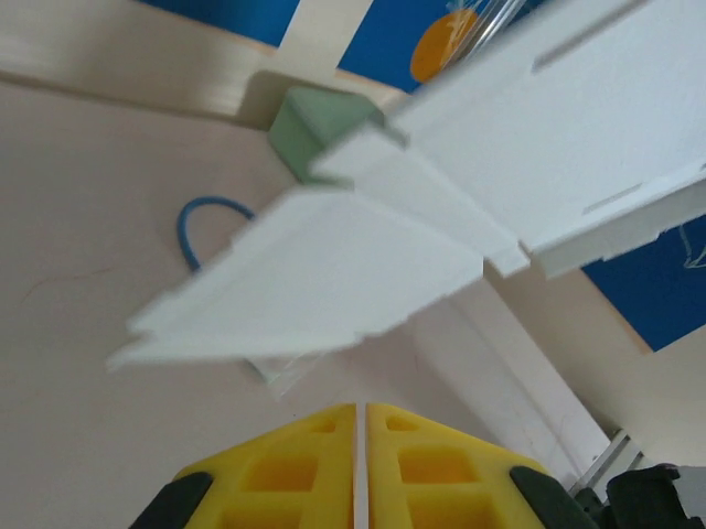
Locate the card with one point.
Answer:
(353,266)

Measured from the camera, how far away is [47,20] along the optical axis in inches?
20.39

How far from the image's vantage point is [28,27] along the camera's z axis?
0.513m

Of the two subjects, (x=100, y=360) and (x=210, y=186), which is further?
(x=210, y=186)

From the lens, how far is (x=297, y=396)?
444 millimetres

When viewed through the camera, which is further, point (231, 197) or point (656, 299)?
point (656, 299)

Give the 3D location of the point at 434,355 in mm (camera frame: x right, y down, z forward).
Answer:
(112, 127, 602)

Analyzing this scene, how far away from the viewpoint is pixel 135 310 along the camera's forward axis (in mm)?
411

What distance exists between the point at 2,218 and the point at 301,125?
0.417m

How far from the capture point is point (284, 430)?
78mm

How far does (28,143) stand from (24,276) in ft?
0.608

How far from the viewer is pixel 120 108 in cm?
59.6

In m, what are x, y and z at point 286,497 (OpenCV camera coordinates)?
(-0.009, 0.032, 0.058)

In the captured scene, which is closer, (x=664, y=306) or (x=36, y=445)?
(x=36, y=445)

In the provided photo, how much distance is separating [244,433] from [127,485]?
0.100 m

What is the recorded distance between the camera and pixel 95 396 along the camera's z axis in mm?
345

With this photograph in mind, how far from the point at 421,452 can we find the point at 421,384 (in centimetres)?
50.2

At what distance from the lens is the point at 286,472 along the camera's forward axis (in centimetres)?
7.3
